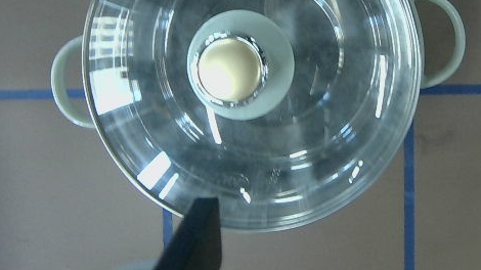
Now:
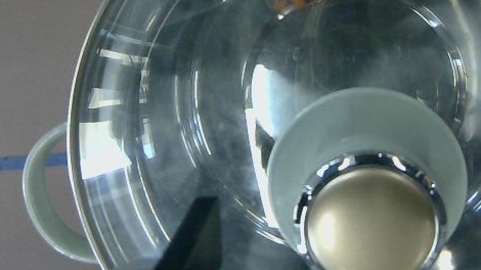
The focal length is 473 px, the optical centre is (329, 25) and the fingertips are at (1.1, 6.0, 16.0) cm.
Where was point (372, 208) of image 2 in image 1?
[233, 57]
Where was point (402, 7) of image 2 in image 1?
out of view
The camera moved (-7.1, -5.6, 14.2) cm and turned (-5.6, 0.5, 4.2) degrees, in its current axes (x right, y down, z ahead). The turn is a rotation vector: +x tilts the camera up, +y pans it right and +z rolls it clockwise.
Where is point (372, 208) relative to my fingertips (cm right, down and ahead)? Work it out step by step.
Same point in image 1: (233, 57)
Lens distortion: small
Without the rotation = (233, 57) rotated by (5.6, -0.5, -4.2) degrees = (230, 18)
Disparity in y = 18 - 208 = -190 px
Pixels from centre = 18 - 25 = -7 px
Depth = (focal length * move down - pixels from centre * move ahead) / disparity = (473 * (-5.6) - (-7) * 14.2) / (-190) = (-2648.8 - (-99.4)) / (-190) = -2549.4 / (-190) = 13.4 cm
Right of the camera = (x - centre x) * depth / focal length = (372 - 329) * 13.4 / 473 = 1.2 cm
Down from the camera = (y - centre y) * depth / focal length = (208 - 25) * 13.4 / 473 = 5.2 cm
From the fingertips = (right, down, depth) - fingertips = (1.2, 5.2, 13.4) - (1.1, 6.0, 16.0) = (0.1, -0.8, -2.6) cm
Between the fingers? maybe
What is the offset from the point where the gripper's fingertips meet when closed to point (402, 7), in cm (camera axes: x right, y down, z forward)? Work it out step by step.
Same point in image 1: out of view, so can't triangulate
Depth: about 27.7 cm
Right of the camera = (x - centre x) * depth / focal length = (402 - 329) * 27.7 / 473 = 4.3 cm
Down from the camera = (y - centre y) * depth / focal length = (7 - 25) * 27.7 / 473 = -1.1 cm
From the fingertips = (right, down, depth) - fingertips = (4.3, -1.1, 27.7) - (1.1, 6.0, 16.0) = (3.2, -7.1, 11.7) cm
Between the fingers? no
